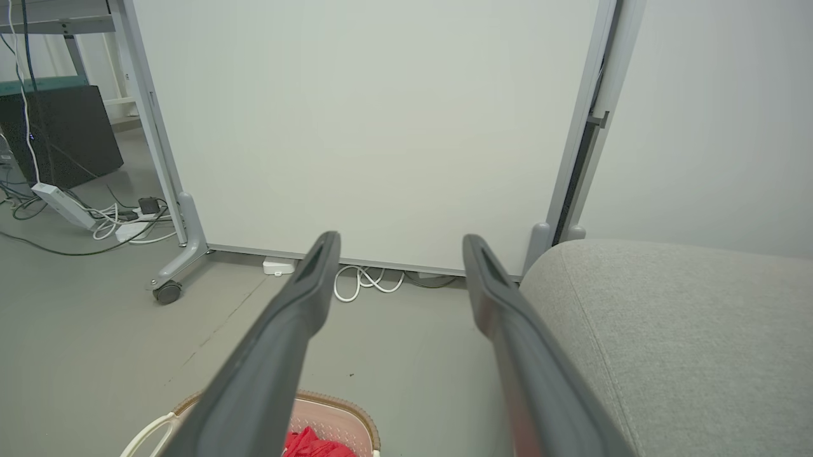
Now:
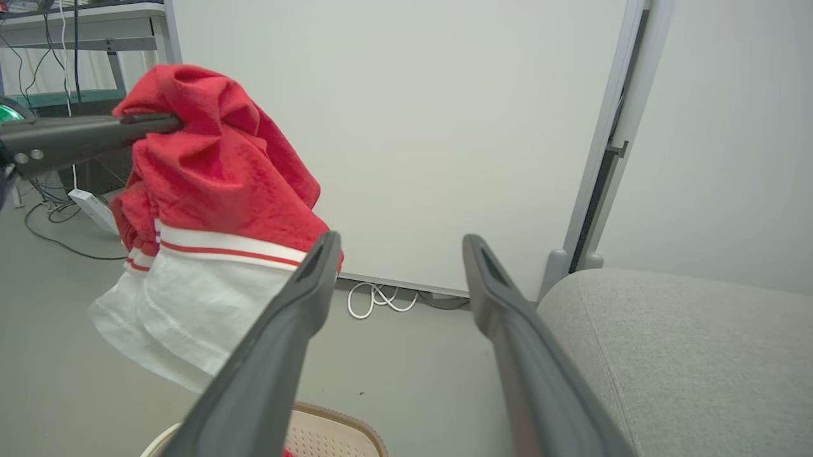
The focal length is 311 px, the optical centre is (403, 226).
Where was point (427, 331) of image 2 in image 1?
[414, 310]
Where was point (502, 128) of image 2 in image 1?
[482, 101]
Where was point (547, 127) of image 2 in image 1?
[528, 98]
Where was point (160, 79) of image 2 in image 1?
moved
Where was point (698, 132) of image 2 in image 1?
[678, 99]
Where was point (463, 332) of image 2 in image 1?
[451, 311]
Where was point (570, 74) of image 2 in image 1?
[551, 42]
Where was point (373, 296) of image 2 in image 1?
[359, 278]
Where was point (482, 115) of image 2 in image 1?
[462, 87]
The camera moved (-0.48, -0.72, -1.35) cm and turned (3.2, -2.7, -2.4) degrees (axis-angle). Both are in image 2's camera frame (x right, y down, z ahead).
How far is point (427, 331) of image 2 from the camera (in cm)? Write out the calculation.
Match in image 1: (414, 310)
Lens distortion: small
With the camera's turn undone = (414, 310) rotated by (-3.2, 2.7, 2.4) degrees = (425, 330)
Parallax in x = 425 - 427 = -2 px, too small to triangulate
Depth by eye ≈ 82.1 cm
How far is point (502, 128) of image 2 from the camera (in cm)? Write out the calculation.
Match in image 1: (482, 101)
Lens distortion: small
With the camera's turn undone = (482, 101) rotated by (-3.2, 2.7, 2.4) degrees = (501, 123)
Parallax in y = 123 - 128 = -5 px, too small to triangulate
Depth by eye ≈ 66.1 cm
